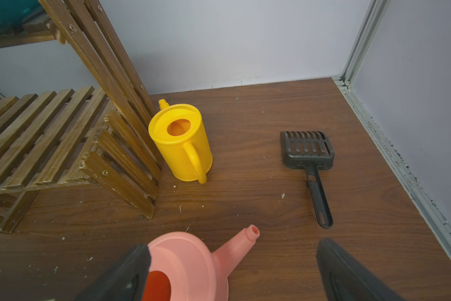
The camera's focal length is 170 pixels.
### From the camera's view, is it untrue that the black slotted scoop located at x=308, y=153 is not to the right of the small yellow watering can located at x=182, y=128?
Yes.

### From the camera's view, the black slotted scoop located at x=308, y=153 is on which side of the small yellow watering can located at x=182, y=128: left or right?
Right.

